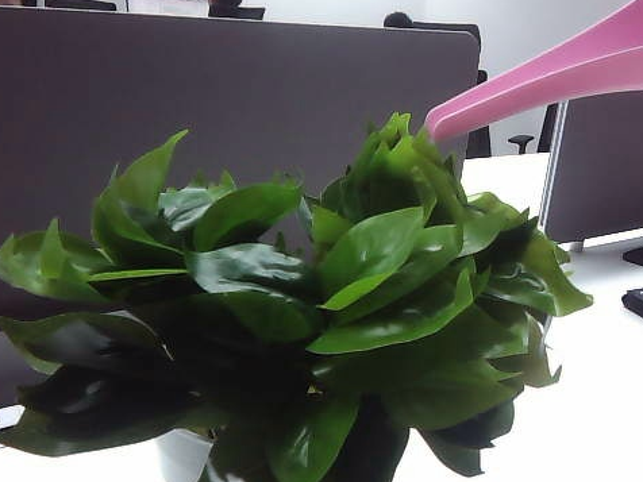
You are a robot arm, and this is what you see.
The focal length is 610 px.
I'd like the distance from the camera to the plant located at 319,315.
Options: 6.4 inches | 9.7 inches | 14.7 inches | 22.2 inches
9.7 inches
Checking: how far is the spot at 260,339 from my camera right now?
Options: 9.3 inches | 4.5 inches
9.3 inches
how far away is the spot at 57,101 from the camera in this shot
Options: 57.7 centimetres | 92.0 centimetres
57.7 centimetres
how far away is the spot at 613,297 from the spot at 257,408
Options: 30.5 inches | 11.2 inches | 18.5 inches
30.5 inches
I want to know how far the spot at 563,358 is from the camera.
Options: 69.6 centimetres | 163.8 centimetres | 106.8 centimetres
69.6 centimetres
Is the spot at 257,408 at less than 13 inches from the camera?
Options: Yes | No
Yes
